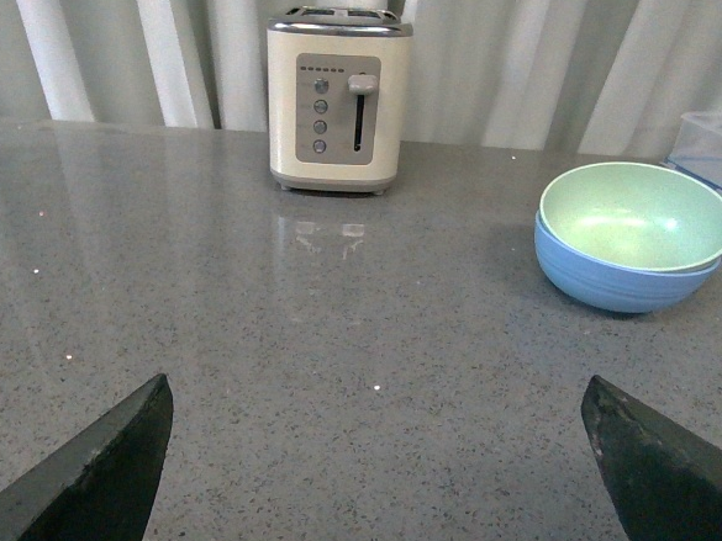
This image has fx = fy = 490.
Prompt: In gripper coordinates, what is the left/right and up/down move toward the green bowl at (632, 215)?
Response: Right: 266 millimeters, then down: 92 millimeters

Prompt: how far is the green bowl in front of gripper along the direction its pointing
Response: 335 millimeters

